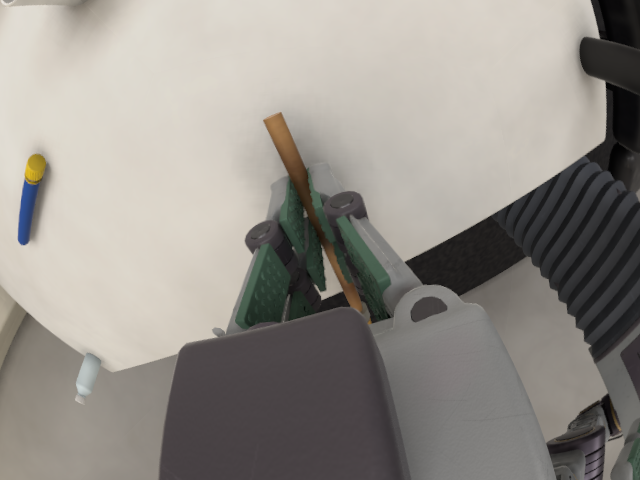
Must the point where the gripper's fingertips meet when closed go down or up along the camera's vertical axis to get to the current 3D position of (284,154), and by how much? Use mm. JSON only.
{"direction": "up", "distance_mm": 33}

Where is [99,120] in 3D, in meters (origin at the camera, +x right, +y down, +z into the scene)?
(-0.160, -0.087, 0.112)

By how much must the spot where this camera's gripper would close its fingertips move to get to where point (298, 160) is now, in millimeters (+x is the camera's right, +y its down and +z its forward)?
(-9, -30, -15)

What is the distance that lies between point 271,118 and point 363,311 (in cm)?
16.3

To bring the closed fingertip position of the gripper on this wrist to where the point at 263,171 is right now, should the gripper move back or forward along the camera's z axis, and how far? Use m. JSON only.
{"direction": "forward", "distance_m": 0.021}

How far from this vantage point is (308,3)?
0.092 m

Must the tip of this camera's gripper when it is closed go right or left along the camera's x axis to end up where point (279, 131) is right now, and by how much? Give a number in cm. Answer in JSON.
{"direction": "left", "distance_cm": 1.8}

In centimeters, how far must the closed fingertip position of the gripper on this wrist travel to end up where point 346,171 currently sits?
4.9

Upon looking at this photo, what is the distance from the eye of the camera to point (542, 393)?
2.969 ft

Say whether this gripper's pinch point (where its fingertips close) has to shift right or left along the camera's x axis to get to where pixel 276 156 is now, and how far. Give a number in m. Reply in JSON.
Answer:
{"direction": "left", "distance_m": 0.026}

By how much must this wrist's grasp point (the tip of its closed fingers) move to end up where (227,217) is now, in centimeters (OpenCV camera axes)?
(-6.8, -0.7, 4.1)

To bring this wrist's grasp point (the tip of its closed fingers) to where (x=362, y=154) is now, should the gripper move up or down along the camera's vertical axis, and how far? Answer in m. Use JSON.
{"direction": "up", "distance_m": 0.047}

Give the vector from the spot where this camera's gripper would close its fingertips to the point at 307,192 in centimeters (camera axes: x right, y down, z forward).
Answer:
(-0.5, -1.5, -0.5)

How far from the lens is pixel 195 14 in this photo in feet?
0.282

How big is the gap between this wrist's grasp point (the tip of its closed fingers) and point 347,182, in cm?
4.9

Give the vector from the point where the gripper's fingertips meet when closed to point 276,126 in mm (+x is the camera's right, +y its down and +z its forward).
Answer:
(-19, -44, -28)

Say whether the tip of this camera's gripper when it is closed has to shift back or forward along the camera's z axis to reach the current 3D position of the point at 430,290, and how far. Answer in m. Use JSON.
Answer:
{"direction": "back", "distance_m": 0.084}

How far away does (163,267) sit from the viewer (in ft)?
0.668
